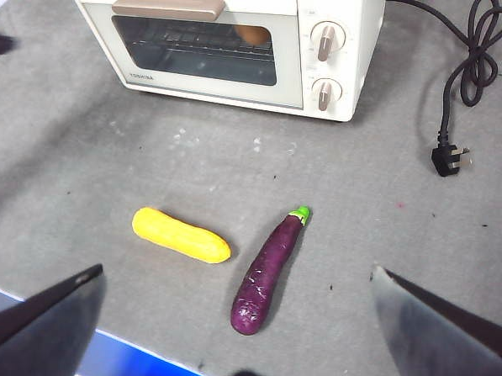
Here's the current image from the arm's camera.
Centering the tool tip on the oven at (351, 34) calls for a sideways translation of 11 centimeters right.
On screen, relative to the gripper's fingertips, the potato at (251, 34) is higher.
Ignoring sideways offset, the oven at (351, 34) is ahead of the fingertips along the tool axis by 31 centimeters.
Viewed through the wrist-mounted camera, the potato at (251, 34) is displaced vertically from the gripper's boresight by 9 centimeters up.
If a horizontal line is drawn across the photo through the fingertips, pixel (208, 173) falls above it.
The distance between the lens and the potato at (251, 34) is 43 centimeters.
